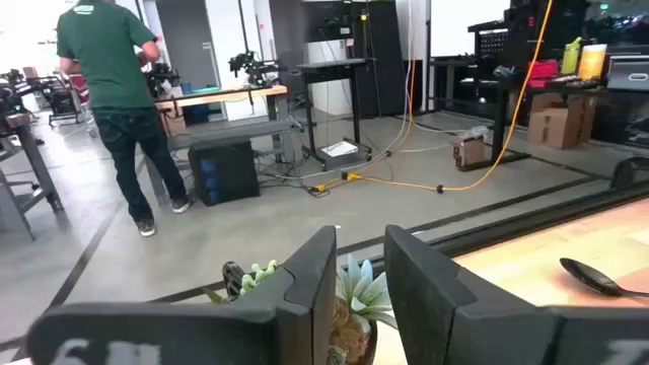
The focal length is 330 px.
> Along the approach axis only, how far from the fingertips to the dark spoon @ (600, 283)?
about 162 mm
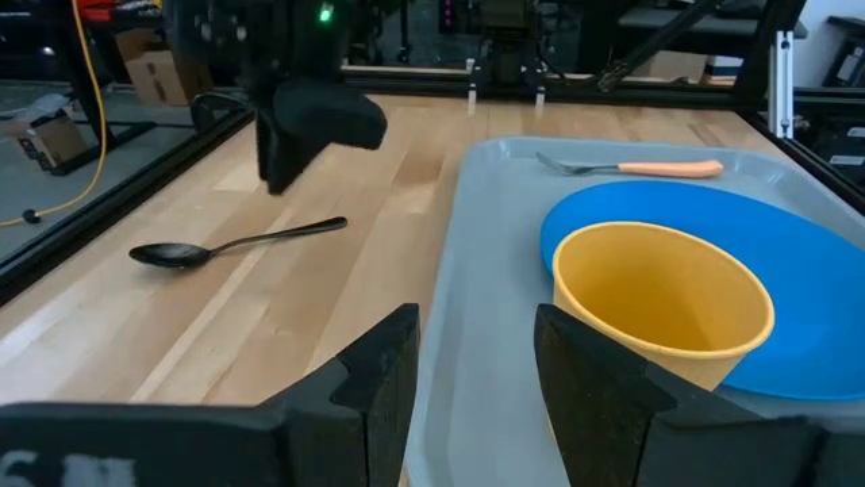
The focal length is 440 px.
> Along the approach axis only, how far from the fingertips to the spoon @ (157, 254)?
about 213 mm
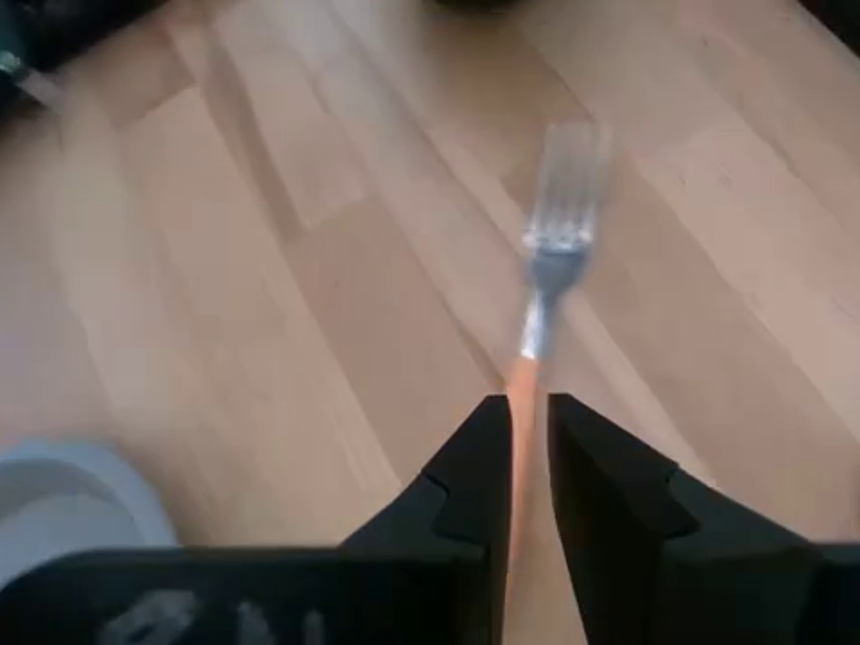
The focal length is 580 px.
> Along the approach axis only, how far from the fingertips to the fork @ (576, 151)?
about 160 mm
